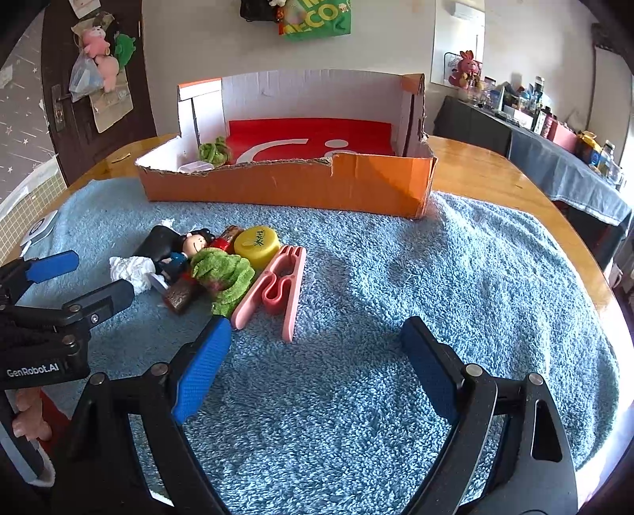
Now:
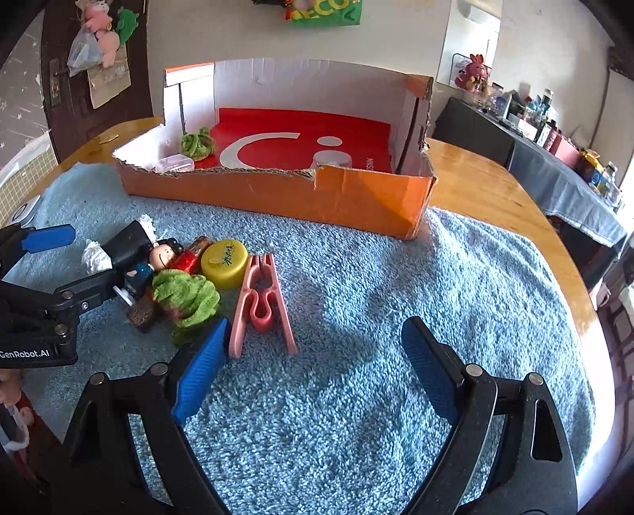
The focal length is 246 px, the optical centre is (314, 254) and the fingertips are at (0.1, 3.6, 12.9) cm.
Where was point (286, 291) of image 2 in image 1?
[314, 266]
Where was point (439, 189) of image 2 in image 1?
[443, 177]
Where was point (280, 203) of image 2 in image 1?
[300, 194]
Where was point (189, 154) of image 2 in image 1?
[208, 161]
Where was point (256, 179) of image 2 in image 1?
[278, 171]
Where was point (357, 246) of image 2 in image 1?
[373, 226]
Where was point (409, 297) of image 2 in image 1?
[425, 263]
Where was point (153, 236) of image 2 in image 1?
[182, 232]
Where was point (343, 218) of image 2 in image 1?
[358, 204]
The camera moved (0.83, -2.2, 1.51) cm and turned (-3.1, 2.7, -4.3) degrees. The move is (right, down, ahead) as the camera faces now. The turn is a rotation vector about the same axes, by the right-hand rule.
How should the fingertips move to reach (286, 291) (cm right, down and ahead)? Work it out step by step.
Match in image 1: (314, 266)
Lens distortion: small
Corrected for the turn = (314, 266) rotated by (3.1, -2.7, 4.3) degrees = (302, 252)
Disparity in y = 252 - 291 = -39 px
Pixels from centre = 252 - 254 = -2 px
Depth = (focal length * move down - pixels from centre * move ahead) / disparity = (246 * (-2.2) - (-2) * 1.51) / (-39) = (-541.2 - (-3.02)) / (-39) = -538.18 / (-39) = 13.8 cm
Right of the camera = (x - centre x) * depth / focal length = (286 - 314) * 13.8 / 246 = -1.6 cm
Down from the camera = (y - centre y) * depth / focal length = (291 - 254) * 13.8 / 246 = 2.1 cm
From the fingertips = (right, down, depth) - fingertips = (-1.6, 2.1, 13.8) - (0.1, 3.6, 12.9) = (-1.7, -1.5, 0.9) cm
Is that point where the fingertips would close? maybe
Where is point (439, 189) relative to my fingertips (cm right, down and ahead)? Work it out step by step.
Match in image 1: (443, 177)
Lens distortion: too large to triangulate
Depth ≈ 24.9 cm
Right of the camera ≈ 14.3 cm
Down from the camera ≈ -7.4 cm
From the fingertips = (right, down, depth) - fingertips = (14.3, -7.4, 24.9) - (0.1, 3.6, 12.9) = (14.2, -11.0, 12.0) cm
Is that point where the fingertips would close? no
